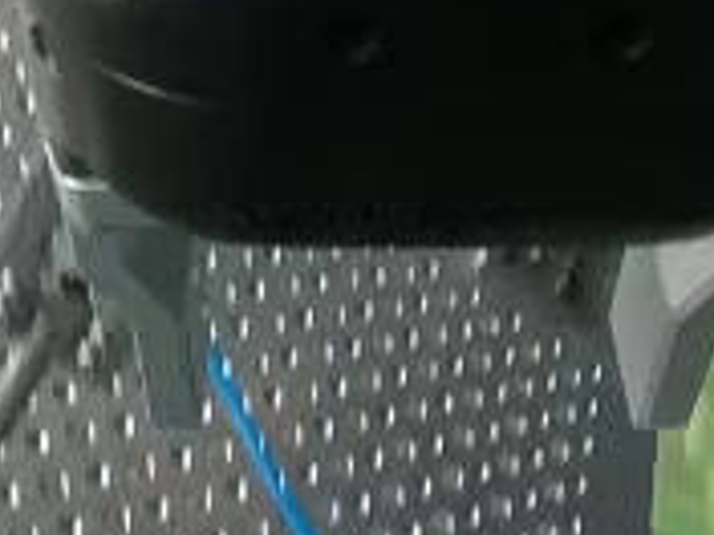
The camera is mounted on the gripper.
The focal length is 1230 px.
lens-to-spot at (269, 460) distance: 38.3 centimeters.
the spot at (58, 500) z-depth: 34.2 centimeters.
estimated depth of the spot at (18, 95): 42.9 centimeters.
the spot at (273, 423) → the spot at (58, 500) length: 8.1 centimeters.
the spot at (273, 423) distance to camera: 39.7 centimeters.
depth reading for the spot at (233, 512): 36.9 centimeters.
